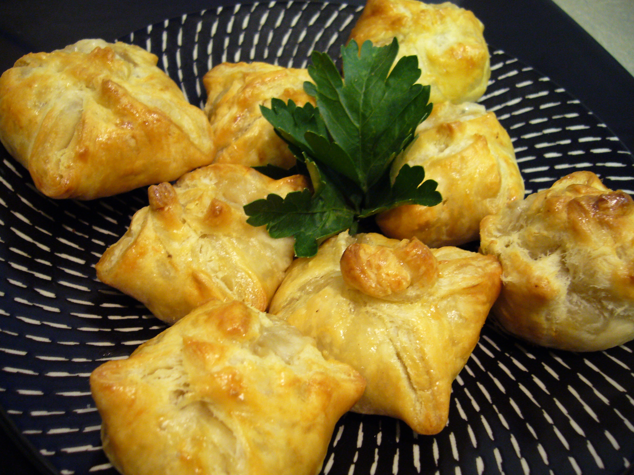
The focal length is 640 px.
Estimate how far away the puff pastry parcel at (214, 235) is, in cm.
21.5
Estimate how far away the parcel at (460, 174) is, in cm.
24.8
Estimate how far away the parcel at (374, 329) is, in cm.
20.6
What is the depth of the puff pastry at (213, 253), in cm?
21.5
